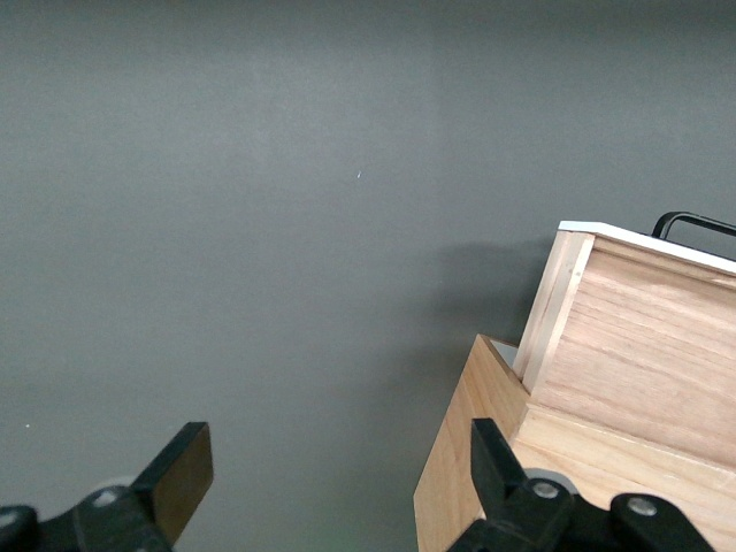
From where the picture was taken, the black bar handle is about 403 millimetres away.
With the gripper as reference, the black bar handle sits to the right.
